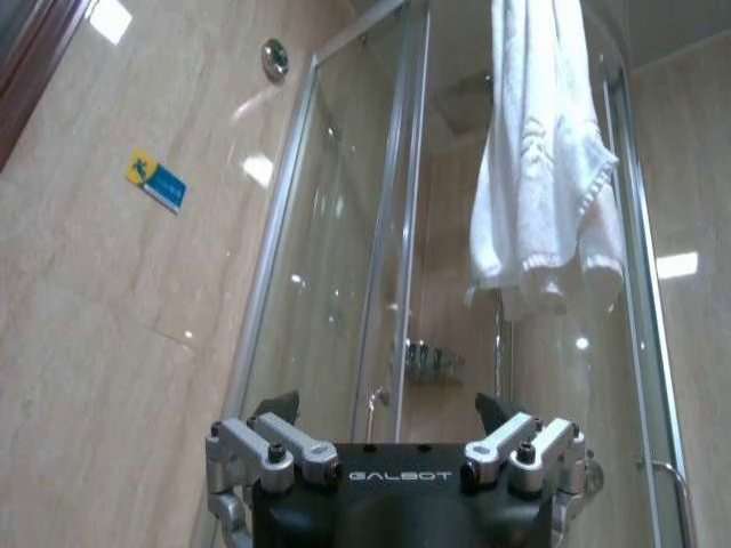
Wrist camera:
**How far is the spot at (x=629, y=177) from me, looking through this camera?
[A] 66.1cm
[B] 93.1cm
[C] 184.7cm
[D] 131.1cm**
B

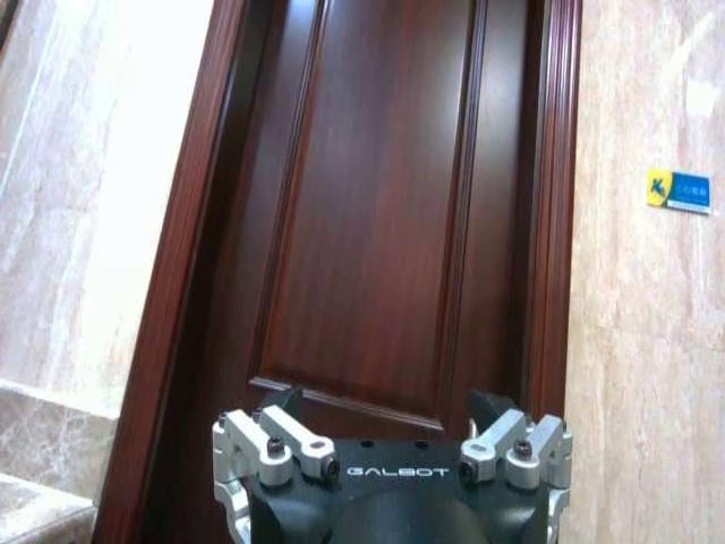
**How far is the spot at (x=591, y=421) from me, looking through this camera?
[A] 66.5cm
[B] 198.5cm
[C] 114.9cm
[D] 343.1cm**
A

